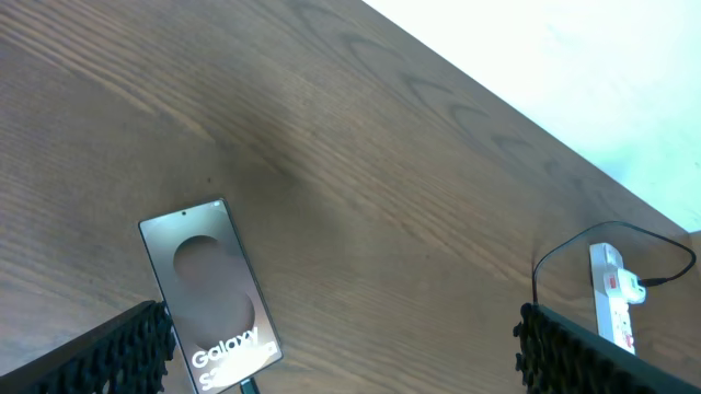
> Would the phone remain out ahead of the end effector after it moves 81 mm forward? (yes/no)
yes
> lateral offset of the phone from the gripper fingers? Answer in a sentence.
Laterally, the phone lies away from the gripper tips by 128 mm left.
